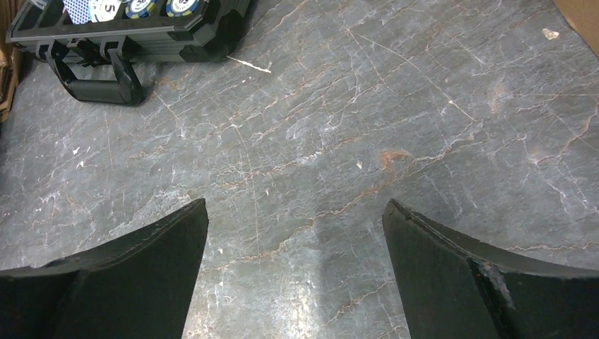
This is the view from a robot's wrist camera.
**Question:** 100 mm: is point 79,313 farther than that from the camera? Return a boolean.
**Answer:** False

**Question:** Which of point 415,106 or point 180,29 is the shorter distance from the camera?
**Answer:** Point 415,106

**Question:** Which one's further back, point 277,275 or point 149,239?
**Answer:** Point 277,275

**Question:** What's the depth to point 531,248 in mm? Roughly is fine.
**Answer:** 161 mm

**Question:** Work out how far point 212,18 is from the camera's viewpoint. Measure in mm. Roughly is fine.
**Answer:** 253 mm

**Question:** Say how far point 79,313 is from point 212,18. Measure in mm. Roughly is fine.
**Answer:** 248 mm

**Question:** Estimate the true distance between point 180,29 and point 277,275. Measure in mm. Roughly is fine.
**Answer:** 209 mm

